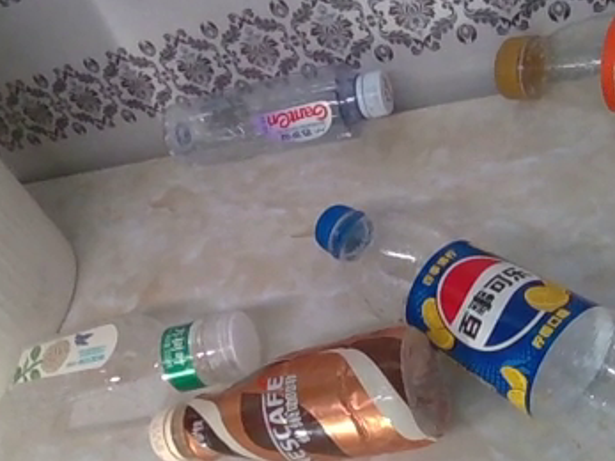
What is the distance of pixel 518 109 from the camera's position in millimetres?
483

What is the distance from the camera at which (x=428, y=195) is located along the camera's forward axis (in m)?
0.464

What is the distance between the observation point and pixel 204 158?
583 millimetres

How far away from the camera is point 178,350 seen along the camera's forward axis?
0.396m

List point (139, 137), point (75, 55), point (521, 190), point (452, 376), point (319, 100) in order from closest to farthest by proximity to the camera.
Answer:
point (452, 376) < point (521, 190) < point (319, 100) < point (75, 55) < point (139, 137)

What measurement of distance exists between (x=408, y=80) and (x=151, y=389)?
290 mm

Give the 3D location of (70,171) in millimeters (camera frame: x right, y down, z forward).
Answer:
(-240, -60, 695)

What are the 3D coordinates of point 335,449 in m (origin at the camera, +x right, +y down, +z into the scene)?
(0.013, 0.103, 0.325)

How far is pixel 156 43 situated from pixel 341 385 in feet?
1.141

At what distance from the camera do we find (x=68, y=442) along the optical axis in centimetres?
44.8

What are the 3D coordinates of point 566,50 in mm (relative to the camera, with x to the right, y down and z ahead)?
(163, -113, 456)

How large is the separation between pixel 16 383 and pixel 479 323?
0.281m

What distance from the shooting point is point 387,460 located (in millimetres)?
352

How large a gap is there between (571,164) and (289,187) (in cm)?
19.8

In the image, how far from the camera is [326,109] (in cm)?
50.2

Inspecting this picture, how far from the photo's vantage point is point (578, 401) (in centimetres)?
30.8

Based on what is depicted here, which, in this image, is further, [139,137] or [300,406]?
[139,137]

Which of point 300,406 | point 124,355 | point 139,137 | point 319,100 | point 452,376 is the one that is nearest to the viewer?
point 300,406

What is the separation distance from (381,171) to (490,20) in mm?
122

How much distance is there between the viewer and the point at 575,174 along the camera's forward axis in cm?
42.6

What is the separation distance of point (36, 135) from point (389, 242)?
0.409 meters

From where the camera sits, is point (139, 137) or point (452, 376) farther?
point (139, 137)

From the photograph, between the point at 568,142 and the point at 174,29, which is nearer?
the point at 568,142
